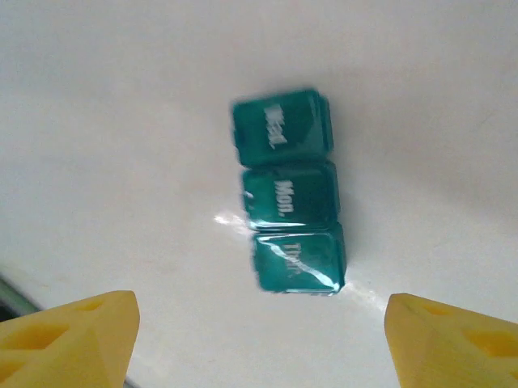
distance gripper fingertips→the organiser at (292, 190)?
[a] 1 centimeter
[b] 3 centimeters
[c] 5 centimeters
[c]
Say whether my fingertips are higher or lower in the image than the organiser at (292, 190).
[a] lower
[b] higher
[a]
